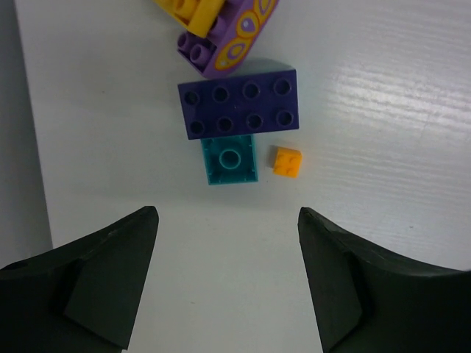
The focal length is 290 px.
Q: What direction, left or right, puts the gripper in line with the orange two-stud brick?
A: Right.
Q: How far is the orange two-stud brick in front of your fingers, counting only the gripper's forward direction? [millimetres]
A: Roughly 50 mm.
